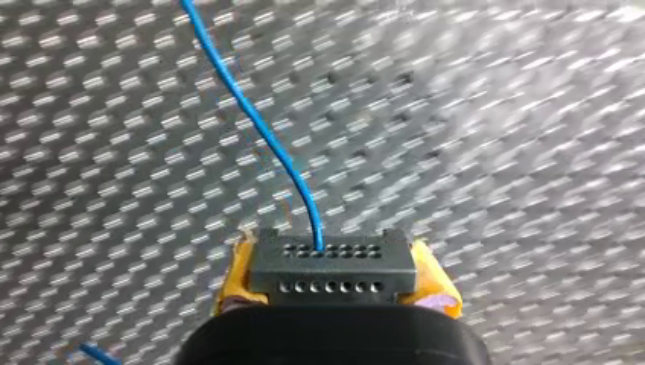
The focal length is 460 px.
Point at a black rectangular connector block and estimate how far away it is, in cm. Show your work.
Pixel: (361, 271)
Endpoints: (250, 267), (414, 267)
Size in pixels = 414 − 250 = 164 px
True size ≈ 4.0 cm
Depth = focal length × true size ÷ size in pixels = 460 × 4.0 ÷ 164 = 11.2 cm
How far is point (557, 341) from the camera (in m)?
0.289
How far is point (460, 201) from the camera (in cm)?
25.8
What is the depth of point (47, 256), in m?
0.283
